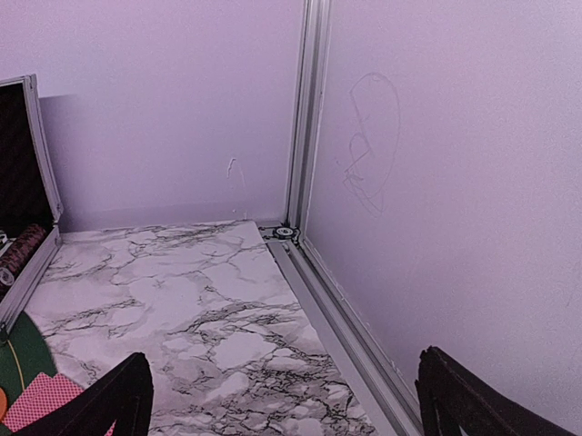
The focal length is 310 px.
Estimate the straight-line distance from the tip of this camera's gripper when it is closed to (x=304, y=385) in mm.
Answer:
167

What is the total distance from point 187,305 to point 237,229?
17.3 centimetres

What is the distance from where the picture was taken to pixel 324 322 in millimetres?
327

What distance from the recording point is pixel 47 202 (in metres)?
0.344

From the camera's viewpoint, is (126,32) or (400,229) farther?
(126,32)

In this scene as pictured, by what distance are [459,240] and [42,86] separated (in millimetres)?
534

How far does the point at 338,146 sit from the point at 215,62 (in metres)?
0.208

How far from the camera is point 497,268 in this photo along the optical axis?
191mm

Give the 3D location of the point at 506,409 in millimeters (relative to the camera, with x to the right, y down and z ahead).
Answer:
(54, 46, 52)

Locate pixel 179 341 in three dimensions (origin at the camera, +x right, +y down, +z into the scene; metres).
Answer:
(-0.097, 0.117, 0.265)

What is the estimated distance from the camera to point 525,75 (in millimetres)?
151

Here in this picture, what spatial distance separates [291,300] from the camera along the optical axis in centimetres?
33.3

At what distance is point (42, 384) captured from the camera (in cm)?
18.4

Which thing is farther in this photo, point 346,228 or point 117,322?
point 346,228

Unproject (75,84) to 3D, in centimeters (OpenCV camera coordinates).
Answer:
(-28.9, -18.2, 34.3)

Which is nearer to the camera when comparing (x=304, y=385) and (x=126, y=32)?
(x=304, y=385)

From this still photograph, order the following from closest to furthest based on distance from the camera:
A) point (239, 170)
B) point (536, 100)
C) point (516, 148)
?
1. point (536, 100)
2. point (516, 148)
3. point (239, 170)

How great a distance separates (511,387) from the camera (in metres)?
0.167

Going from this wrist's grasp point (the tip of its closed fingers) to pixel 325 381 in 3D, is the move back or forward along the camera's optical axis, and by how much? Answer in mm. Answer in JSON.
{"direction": "forward", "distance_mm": 145}

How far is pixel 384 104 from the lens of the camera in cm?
30.2

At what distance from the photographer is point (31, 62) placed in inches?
11.83

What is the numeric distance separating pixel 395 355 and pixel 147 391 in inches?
11.16

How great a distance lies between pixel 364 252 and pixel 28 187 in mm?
446

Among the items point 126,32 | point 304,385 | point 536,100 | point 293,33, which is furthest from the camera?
point 293,33

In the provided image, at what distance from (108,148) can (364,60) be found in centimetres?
36.5

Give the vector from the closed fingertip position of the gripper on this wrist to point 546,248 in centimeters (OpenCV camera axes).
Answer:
(16.9, -3.1, 5.9)

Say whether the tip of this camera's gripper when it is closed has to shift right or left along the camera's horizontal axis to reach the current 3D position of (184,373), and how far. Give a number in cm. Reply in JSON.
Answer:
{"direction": "left", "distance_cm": 8.5}
